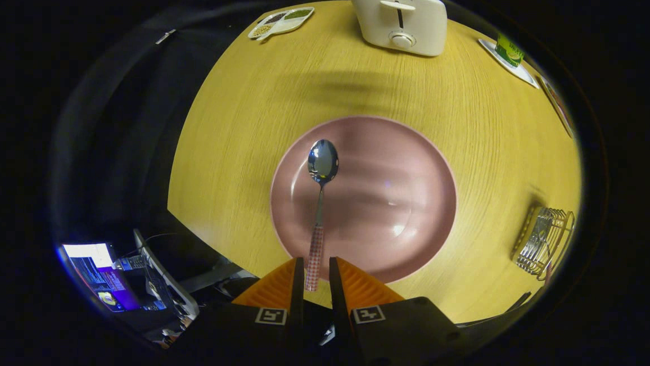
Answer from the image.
Input: how far apart pixel column 333, row 209 and the shiny metal spoon at column 320, row 204
Use a full sentence.
Output: Between pixel column 333, row 209 and the shiny metal spoon at column 320, row 204, the distance is 0.7 inches.
Input: Is the pale yellow wood-grain tabletop at column 244, row 148 less than 20 inches away from where the picture was taken? (Y/N)
Output: Y.
Input: For this image, determine the depth of the shiny metal spoon at column 320, row 204. Use a full sentence.
Output: Measured from the camera, the shiny metal spoon at column 320, row 204 is 8.6 inches away.
Input: How far into the scene is pixel column 344, row 131, counting from the camera? Use a full sentence.
Output: Judging by eye, pixel column 344, row 131 is 8.2 inches from the camera.
Input: I need to know: is pixel column 347, row 105 over 5 inches from the camera? (Y/N)
Output: Y.
Input: Work out how far pixel column 333, row 209 is from the camera's viewpoint. Use a full sentence.
Output: Seen from the camera, pixel column 333, row 209 lies at a depth of 8.7 inches.
Input: How far apart are pixel column 190, row 193 and the pale yellow wood-grain tabletop at column 244, row 148 in real space, point to point? Use a full sentence.
Output: Pixel column 190, row 193 and the pale yellow wood-grain tabletop at column 244, row 148 are 7.2 inches apart.
Input: Are the camera and pixel column 347, row 225 more than 20 inches apart? (Y/N)
Output: N.
